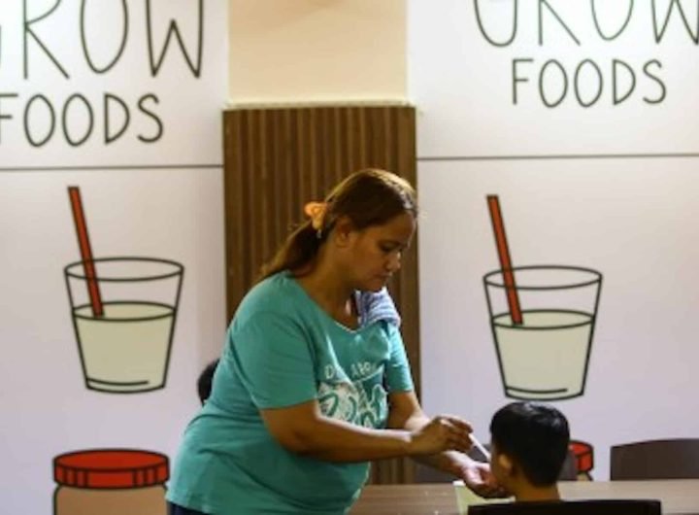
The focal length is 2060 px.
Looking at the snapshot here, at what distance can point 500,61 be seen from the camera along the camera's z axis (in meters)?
7.25

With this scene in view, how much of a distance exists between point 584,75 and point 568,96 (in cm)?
9

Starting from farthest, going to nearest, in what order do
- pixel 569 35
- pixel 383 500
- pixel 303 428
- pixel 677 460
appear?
pixel 569 35 > pixel 677 460 > pixel 383 500 > pixel 303 428

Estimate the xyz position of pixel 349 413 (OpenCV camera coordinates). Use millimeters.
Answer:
(1, 271, 3588)

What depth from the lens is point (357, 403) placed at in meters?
3.63

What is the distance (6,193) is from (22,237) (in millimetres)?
169

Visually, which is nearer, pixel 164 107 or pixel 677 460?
pixel 677 460

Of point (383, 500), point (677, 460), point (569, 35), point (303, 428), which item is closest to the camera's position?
point (303, 428)

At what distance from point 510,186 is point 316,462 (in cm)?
390

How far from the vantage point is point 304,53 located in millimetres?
7113

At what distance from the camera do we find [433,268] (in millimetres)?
7316

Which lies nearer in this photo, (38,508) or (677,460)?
(677,460)

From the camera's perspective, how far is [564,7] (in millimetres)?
7203

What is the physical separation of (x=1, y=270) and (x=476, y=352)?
1741 millimetres

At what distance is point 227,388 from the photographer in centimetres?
354

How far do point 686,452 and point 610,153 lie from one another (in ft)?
4.90

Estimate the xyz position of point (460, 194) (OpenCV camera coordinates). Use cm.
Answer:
(39, -22, 729)

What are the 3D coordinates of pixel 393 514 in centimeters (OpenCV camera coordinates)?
(10, 57, 459)

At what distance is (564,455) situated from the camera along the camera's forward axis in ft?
13.8

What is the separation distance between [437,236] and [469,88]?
0.53 metres

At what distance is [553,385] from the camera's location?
740 centimetres

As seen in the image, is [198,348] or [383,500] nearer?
[383,500]

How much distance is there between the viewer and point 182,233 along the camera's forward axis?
7402 millimetres
